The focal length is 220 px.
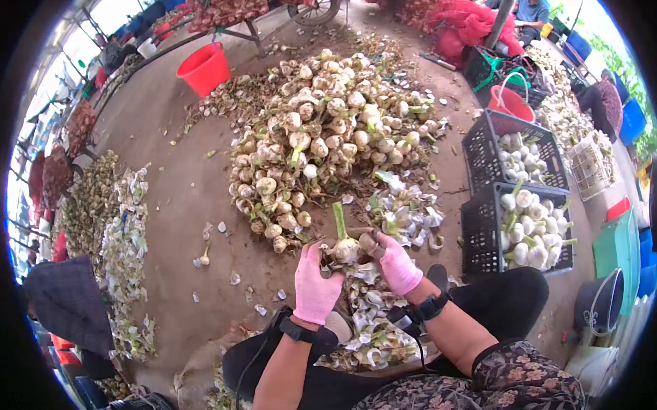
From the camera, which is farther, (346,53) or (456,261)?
(346,53)

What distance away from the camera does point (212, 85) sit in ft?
3.115

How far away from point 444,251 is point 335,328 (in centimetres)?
45.7

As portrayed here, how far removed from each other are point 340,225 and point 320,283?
0.338 ft

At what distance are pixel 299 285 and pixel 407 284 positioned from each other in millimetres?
168

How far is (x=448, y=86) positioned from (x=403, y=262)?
1085 mm

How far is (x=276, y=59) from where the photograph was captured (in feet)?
3.528

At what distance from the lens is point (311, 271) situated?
12.45 inches

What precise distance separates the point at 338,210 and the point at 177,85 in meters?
1.745

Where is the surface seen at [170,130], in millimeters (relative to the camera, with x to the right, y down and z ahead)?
(-961, -448, 994)

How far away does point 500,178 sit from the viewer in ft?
1.620

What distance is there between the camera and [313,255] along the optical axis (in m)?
0.329

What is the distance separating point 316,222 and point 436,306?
1.717 ft

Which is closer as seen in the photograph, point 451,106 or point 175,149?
point 451,106

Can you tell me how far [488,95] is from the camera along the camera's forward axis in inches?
30.31

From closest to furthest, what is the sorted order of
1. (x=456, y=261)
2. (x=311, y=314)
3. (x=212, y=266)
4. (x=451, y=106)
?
(x=311, y=314), (x=456, y=261), (x=212, y=266), (x=451, y=106)

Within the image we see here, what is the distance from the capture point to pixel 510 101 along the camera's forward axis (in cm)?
59.5

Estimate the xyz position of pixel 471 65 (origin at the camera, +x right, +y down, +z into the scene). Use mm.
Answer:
(815, -811, 853)

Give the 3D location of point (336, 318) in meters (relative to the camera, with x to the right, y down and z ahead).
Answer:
(0.022, 0.334, 0.576)

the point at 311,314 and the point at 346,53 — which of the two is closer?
the point at 311,314

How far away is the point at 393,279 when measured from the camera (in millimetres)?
318

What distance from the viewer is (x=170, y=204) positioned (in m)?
0.831

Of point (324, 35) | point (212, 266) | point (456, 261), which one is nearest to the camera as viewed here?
point (456, 261)
